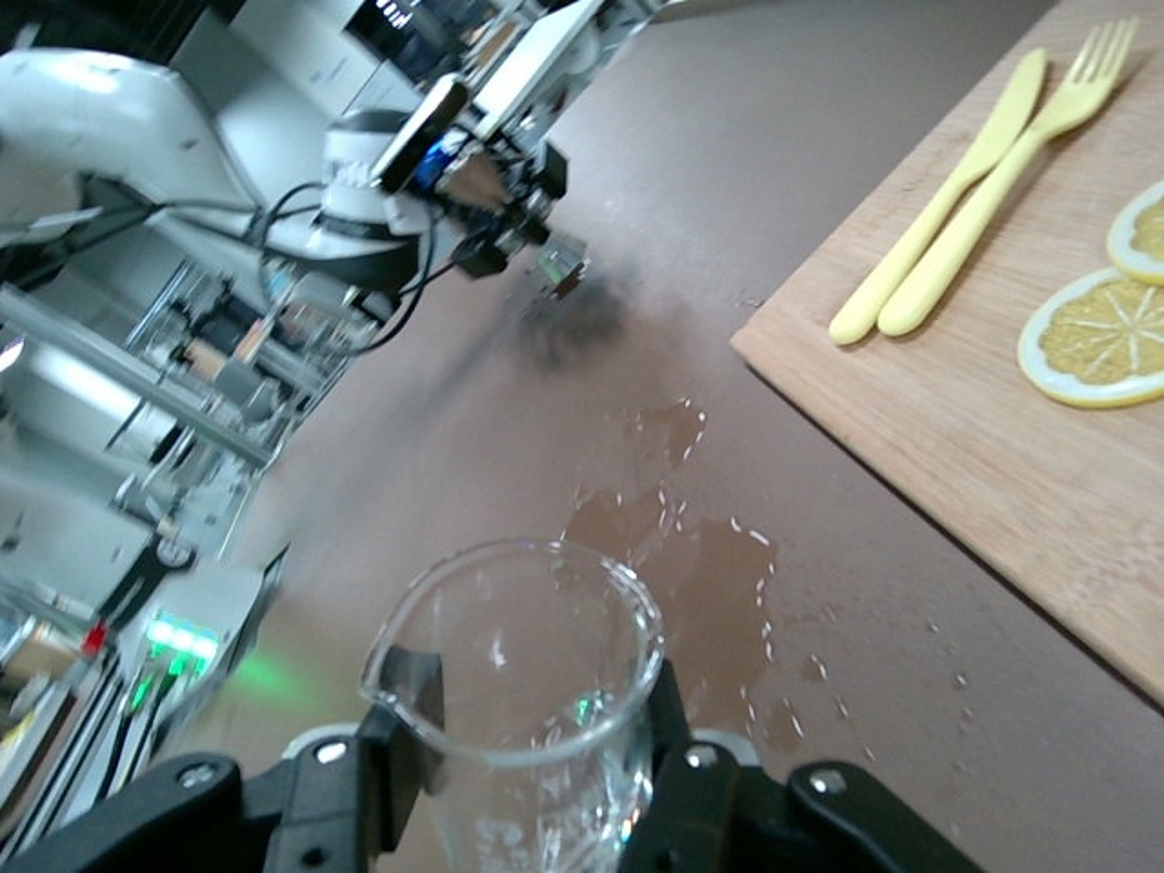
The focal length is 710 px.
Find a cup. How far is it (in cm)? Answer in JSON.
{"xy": [542, 632], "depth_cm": 16.2}
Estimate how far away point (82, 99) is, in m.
0.596
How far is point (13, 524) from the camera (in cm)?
71.4
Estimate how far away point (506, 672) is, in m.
0.159
